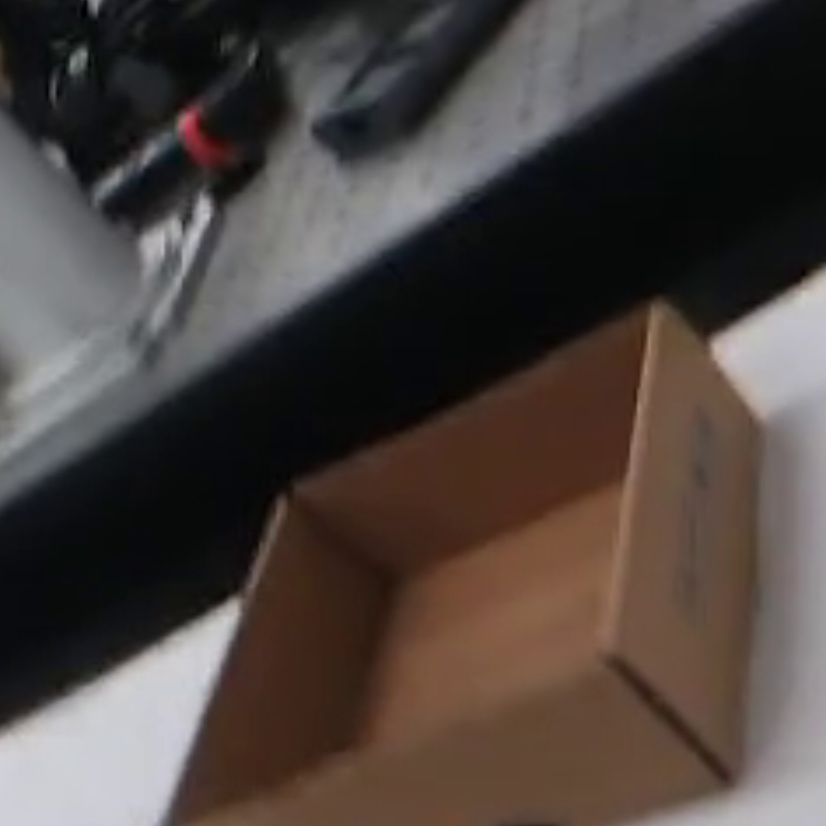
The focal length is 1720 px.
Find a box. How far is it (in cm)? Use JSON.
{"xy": [491, 635], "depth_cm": 51.1}
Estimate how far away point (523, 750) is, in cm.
39.2
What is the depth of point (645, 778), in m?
0.39
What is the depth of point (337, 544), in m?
0.56
